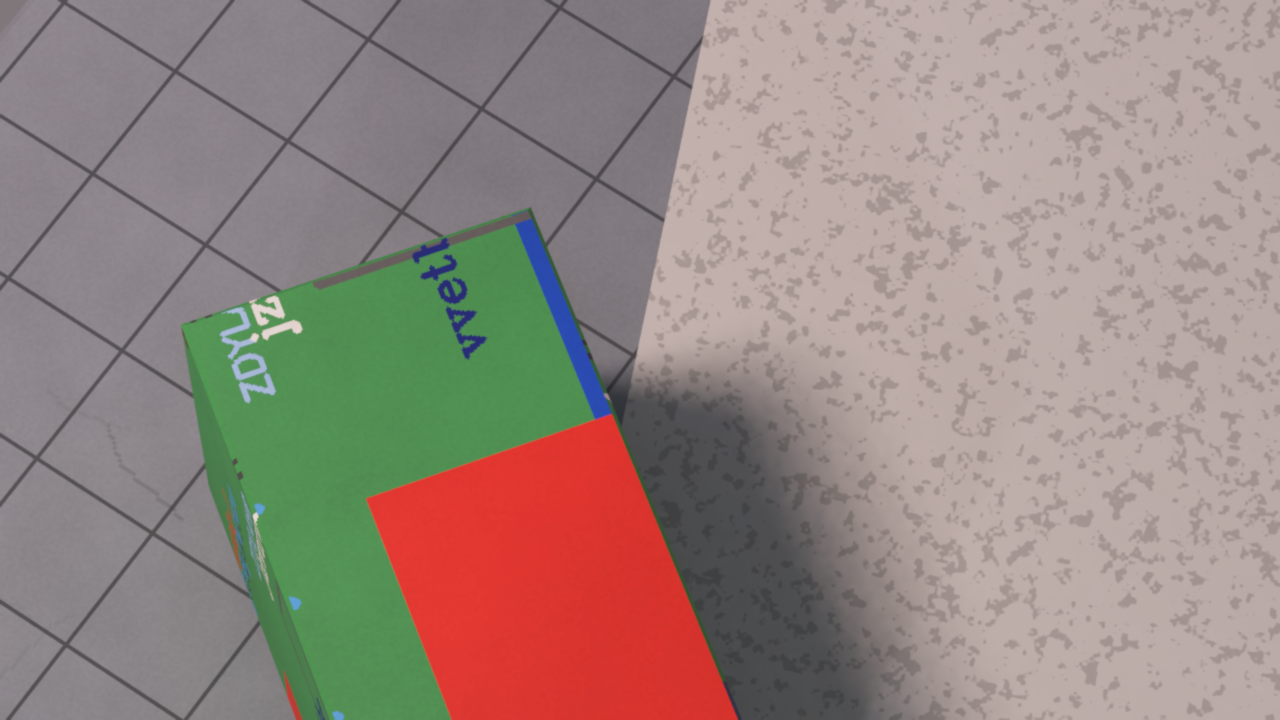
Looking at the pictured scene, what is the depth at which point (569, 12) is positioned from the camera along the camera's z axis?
0.999 metres

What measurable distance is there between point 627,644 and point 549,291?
2.71 inches

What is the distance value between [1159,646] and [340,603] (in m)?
0.171

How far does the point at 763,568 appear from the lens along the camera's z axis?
0.950m

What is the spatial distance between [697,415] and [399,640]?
4.74 inches

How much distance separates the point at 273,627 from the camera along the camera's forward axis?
0.912 meters

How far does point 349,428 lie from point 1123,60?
20.3 centimetres

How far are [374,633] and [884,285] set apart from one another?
159mm

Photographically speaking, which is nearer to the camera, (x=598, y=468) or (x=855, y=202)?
(x=598, y=468)

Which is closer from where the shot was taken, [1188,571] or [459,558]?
[459,558]

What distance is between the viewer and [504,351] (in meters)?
0.884

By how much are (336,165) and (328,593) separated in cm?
14.3

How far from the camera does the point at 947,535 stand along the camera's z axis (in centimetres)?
95.3

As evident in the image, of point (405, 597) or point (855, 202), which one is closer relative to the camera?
point (405, 597)

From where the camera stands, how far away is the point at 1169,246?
0.979 m

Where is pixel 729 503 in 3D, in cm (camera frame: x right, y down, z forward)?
(1.7, 2.8, 95.5)

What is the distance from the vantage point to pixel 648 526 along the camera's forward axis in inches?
34.27

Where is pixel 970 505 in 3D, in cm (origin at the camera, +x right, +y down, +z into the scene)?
(6.4, 2.8, 95.6)

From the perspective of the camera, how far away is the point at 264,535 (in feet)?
2.851

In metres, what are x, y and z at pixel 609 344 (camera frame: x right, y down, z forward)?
(-0.006, -0.003, 0.969)

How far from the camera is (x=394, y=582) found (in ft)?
2.840
